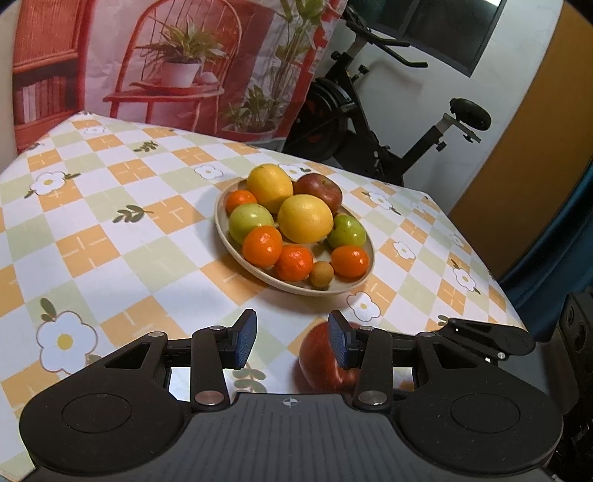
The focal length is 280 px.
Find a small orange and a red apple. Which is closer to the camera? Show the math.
Small orange: at (295, 261), depth ≈ 26.1 cm
Red apple: at (315, 184), depth ≈ 33.6 cm
Depths: 26.1 < 33.6
Answer: small orange
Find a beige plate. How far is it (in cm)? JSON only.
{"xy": [221, 216], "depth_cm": 29.1}
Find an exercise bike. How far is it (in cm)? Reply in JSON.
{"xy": [320, 134], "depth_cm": 136.1}
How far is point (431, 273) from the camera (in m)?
0.395
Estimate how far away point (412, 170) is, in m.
1.422
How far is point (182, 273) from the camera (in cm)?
24.6
